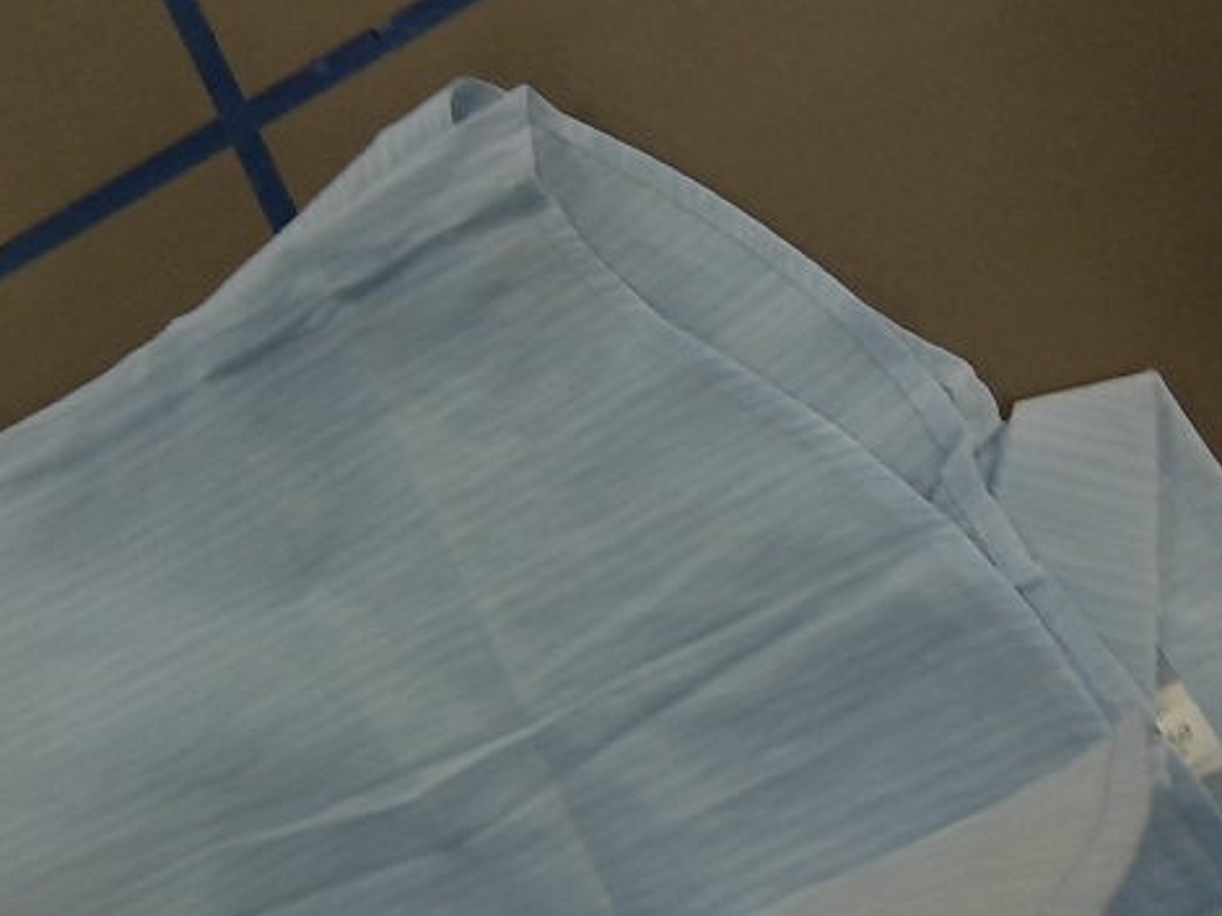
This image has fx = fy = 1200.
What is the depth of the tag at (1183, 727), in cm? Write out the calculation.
Actual size ≈ 2.6 cm
Endpoints: (1159, 691), (1214, 773)
Size in pixels = √((1214 − 1159)² + (773 − 691)²) = 99 px
Depth = focal length × actual size / size in pixels = 1200 × 2.6 / 99 = 31.5 cm
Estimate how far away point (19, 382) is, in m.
0.390
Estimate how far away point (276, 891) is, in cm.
37.3
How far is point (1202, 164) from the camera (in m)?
0.324
